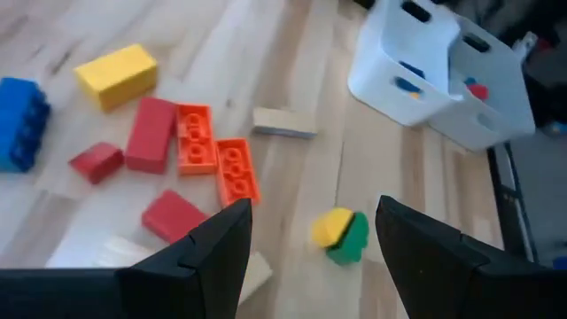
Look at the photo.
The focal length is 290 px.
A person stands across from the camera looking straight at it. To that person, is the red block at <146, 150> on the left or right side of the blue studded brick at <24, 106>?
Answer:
Left
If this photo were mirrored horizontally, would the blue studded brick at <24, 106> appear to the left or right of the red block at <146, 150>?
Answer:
Right
